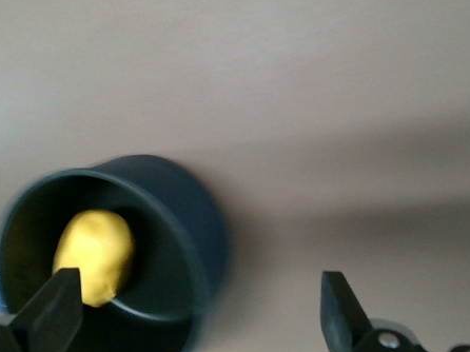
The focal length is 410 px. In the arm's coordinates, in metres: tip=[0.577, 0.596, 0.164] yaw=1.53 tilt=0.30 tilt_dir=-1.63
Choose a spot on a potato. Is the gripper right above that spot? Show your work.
Potato: at (95, 255)
Going straight down, the gripper lands at: (279, 181)
Error right in the picture ≈ -0.129 m
Error up in the picture ≈ -0.050 m
Picture right, in the arm's axes = (cos(yaw), sin(yaw)) = (cos(1.53), sin(1.53)) = (0.041, 0.999)
Picture up, in the arm's axes = (-sin(yaw), cos(yaw)) = (-0.999, 0.041)
Move = error right × picture right + error up × picture up = -0.129 × (0.041, 0.999) + (-0.050) × (-0.999, 0.041) = (0.045, -0.131) m
New position = tip + move = (0.577, 0.596) + (0.045, -0.131) = (0.622, 0.465) m
Length of the move = √(0.045² + (-0.131)²) = 0.139 m
Lined up (within 0.02 m)? 0.139 ≥ 0.02, so no
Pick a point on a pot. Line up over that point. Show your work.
Pot: at (199, 234)
Going straight down, the gripper lands at: (279, 181)
Error right in the picture ≈ -0.044 m
Error up in the picture ≈ -0.026 m
Picture right, in the arm's axes = (cos(yaw), sin(yaw)) = (cos(1.53), sin(1.53)) = (0.041, 0.999)
Picture up, in the arm's axes = (-sin(yaw), cos(yaw)) = (-0.999, 0.041)
Move = error right × picture right + error up × picture up = -0.044 × (0.041, 0.999) + (-0.026) × (-0.999, 0.041) = (0.024, -0.045) m
New position = tip + move = (0.577, 0.596) + (0.024, -0.045) = (0.601, 0.551) m
Length of the move = √(0.024² + (-0.045)²) = 0.051 m
Lined up before the move (within 0.02 m)? 0.051 ≥ 0.02, so no
